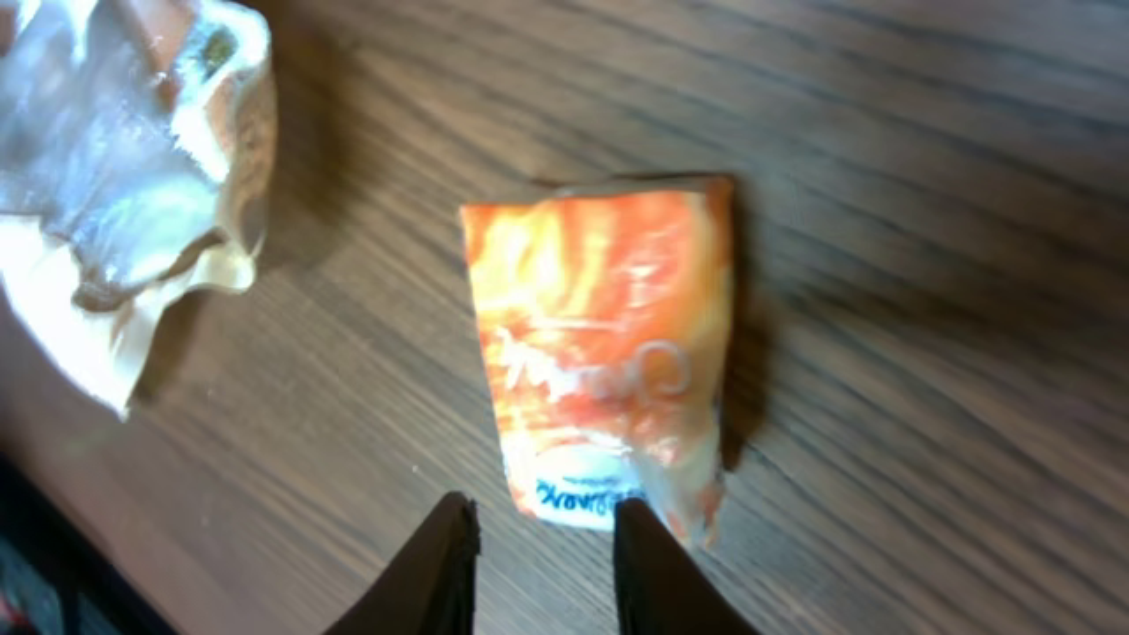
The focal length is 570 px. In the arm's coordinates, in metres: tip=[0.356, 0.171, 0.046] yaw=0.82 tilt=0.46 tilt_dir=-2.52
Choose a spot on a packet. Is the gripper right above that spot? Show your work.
Packet: pixel (602, 263)
Going straight down, the gripper lands at: (614, 448)
Error right in the image ≈ -0.006 m
Error up in the image ≈ 0.037 m
Image right, in the arm's axes = (cos(yaw), sin(yaw)) = (cos(0.82), sin(0.82)) = (0.682, 0.731)
Image up, in the arm's axes = (-sin(yaw), cos(yaw)) = (-0.731, 0.682)
Move = error right × image right + error up × image up = -0.006 × (0.682, 0.731) + 0.037 × (-0.731, 0.682) = (-0.031, 0.021) m
New position = tip + move = (0.356, 0.171) + (-0.031, 0.021) = (0.325, 0.192) m
Distance to move = √((-0.031)² + 0.021²) = 0.037 m
Lined up (within 0.02 m)? 0.037 ≥ 0.02, so no
